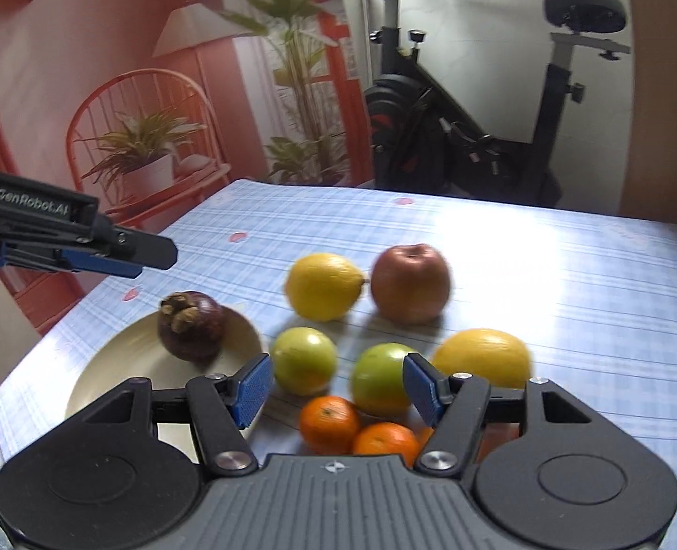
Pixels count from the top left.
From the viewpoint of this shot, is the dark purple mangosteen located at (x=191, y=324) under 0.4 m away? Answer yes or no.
Yes.

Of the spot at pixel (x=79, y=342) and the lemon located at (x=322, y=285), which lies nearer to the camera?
lemon located at (x=322, y=285)

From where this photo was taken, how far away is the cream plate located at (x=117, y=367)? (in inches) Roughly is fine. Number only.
11

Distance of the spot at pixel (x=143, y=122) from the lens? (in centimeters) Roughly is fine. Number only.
72

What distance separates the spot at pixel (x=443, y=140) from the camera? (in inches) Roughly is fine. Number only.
42

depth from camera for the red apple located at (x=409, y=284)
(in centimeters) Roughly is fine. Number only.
25

